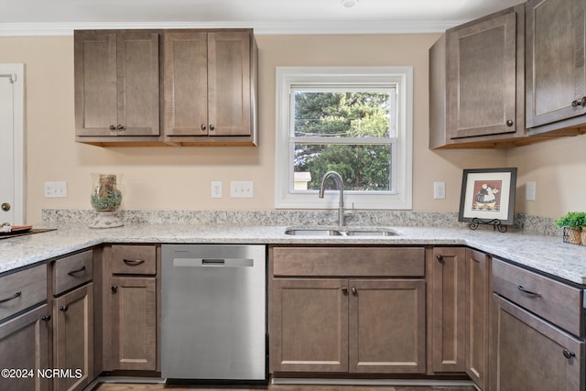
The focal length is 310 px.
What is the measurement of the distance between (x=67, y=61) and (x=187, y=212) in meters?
1.47

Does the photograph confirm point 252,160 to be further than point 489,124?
Yes

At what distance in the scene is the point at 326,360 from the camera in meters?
1.79

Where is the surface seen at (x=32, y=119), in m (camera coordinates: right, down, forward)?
(-1.97, -0.57, 2.37)

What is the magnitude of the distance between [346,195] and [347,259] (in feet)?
2.38

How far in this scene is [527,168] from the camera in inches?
83.3

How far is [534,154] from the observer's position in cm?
205

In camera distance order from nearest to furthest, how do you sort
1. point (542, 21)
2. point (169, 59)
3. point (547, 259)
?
point (547, 259) < point (542, 21) < point (169, 59)

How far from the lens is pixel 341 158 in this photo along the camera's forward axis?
245 cm

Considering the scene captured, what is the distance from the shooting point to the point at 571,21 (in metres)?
1.43

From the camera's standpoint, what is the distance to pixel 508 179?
6.63 ft

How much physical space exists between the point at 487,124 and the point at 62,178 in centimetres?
297

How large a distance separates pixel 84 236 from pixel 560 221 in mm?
2598

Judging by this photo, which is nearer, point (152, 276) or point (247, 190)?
point (152, 276)

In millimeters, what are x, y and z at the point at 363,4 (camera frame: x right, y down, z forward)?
(469, -1264, 2070)

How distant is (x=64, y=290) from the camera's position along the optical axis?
154 cm

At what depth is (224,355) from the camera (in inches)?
70.4

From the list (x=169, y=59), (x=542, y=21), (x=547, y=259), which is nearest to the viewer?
(x=547, y=259)

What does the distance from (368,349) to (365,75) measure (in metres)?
1.86

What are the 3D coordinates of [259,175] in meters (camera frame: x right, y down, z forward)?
(-0.25, -0.15, 2.37)

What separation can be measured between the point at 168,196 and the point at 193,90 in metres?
0.83

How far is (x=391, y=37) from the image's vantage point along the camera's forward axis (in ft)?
7.64

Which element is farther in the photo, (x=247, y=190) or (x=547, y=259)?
(x=247, y=190)
